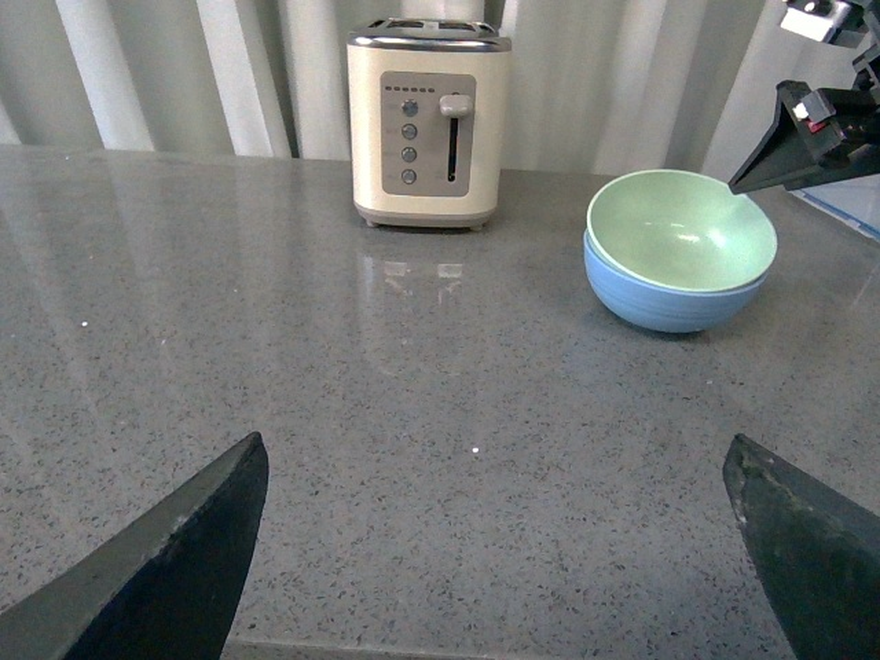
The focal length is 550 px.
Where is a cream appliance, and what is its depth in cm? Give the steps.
Position in the image: (426, 79)
Opposite edges: (351, 121), (503, 124)
Size in pixels = √((503 − 351)² + (124 − 121)²) = 152 px
Real size ≈ 14.4 cm
Distance from the camera = focal length × real size ÷ size in pixels = 550 × 14.4 ÷ 152 = 52.1 cm
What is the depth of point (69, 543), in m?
0.250
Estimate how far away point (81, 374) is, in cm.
35.7
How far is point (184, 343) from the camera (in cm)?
39.2
